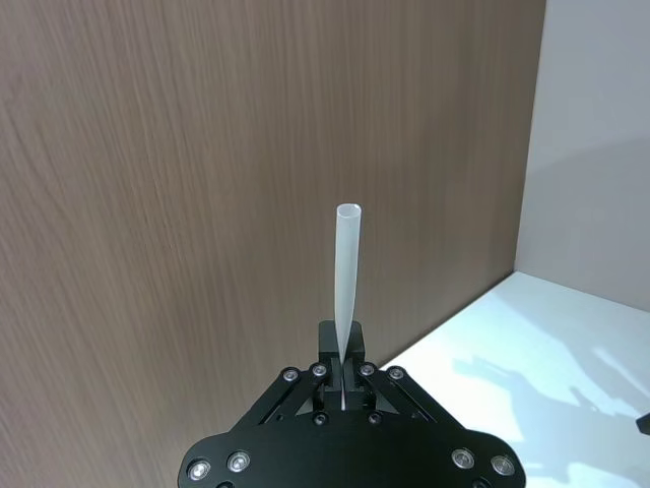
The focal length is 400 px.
**Where along the depth axis is point x=581, y=60, counting from the camera?**
56.3 cm from the camera.

**Measure how far point x=538, y=449 and point x=213, y=93 are from each other.**
46.5 cm

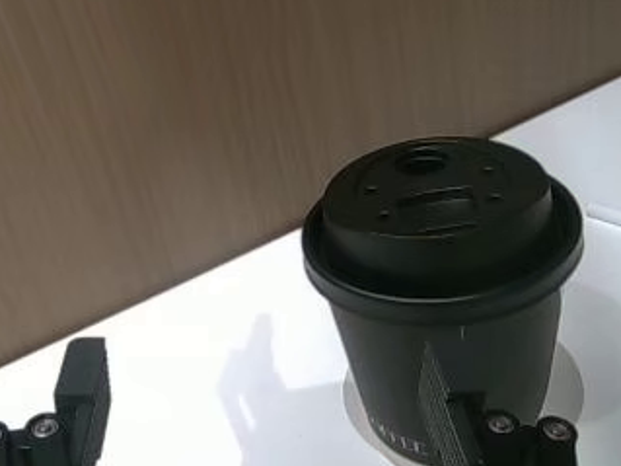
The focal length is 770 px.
**Where along the depth axis is point x=170, y=422, counting from the camera?**
31.0 cm from the camera.

**Measure how far point x=310, y=30 and point x=618, y=215 are from each other.**
17.8 cm

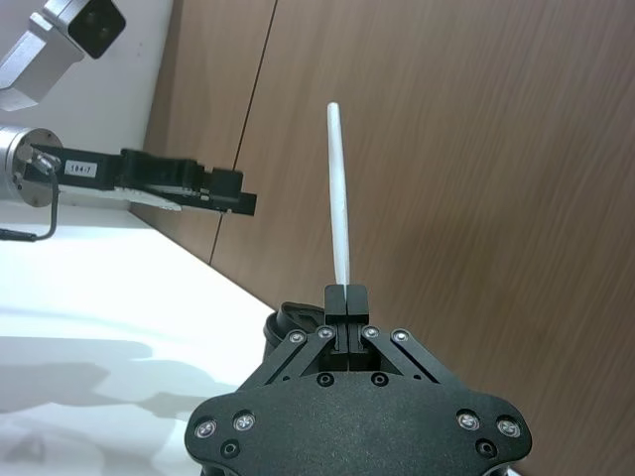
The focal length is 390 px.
**Where along the depth axis is point x=271, y=42, counting from the camera?**
70.5 cm from the camera.

**Measure how far point x=439, y=336 and point x=271, y=42 are from each other.**
58.0 cm

